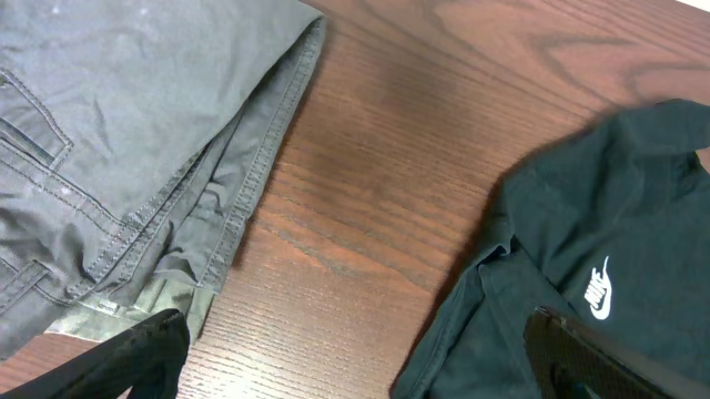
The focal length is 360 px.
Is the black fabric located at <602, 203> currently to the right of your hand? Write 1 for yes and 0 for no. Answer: 1
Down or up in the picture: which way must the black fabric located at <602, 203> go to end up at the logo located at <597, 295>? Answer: down
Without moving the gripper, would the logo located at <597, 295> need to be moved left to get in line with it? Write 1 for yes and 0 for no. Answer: 1
